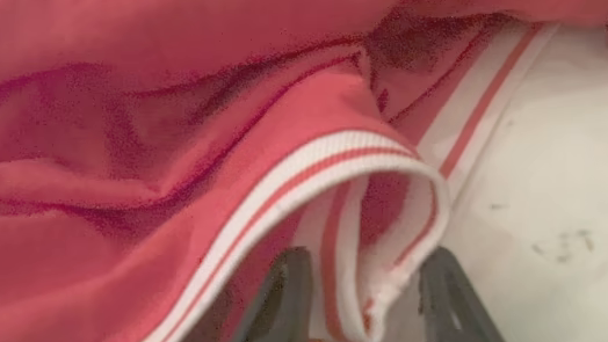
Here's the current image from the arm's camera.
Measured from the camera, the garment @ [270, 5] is 13.4cm away.
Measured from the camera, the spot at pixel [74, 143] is 14.9cm away.
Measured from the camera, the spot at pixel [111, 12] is 13.5cm away.
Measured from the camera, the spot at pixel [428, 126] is 15.8cm away.
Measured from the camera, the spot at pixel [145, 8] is 13.4cm away.
